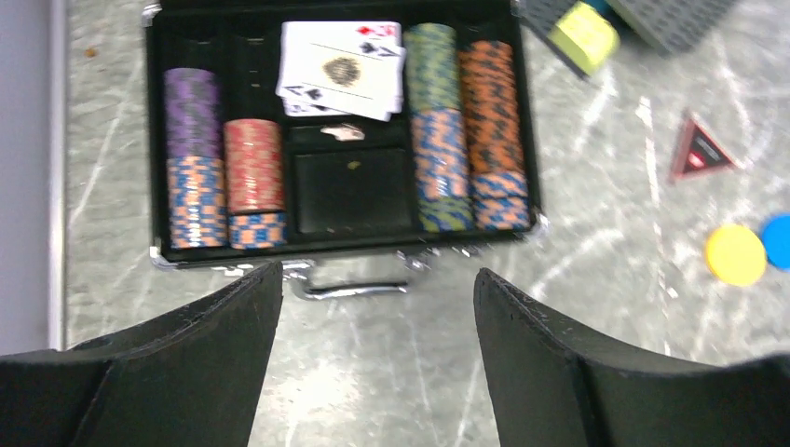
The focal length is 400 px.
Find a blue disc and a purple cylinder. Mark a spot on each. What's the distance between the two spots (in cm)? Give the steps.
Blue disc: at (774, 237), depth ≈ 35.2 cm
Purple cylinder: at (193, 125), depth ≈ 29.4 cm
Gap in the image plane ≈ 49.1 cm
Depth gap = 35.2 − 29.4 = 5.8 cm
Distance = √(gap in the image plane² + depth gap²) = √(49.1² + 5.8²) = 49.4 cm
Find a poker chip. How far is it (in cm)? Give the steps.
Location: (253, 157)
Edges: (252, 119), (256, 211)
Apparent span = √((256 − 252)² + (211 − 119)²) = 92 px
Physical span ≈ 6.8 cm
Distance = focal length × physical span / apparent span = 400 × 6.8 / 92 = 29.6 cm
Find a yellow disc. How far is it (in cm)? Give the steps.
Location: (736, 258)
Edges: (713, 232), (759, 278)
Apparent span = √((759 − 713)² + (278 − 232)²) = 65 px
Physical span ≈ 5.5 cm
Distance = focal length × physical span / apparent span = 400 × 5.5 / 65 = 33.8 cm
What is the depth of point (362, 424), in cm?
33.0
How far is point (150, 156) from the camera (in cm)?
30.0
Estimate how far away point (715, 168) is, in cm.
35.7
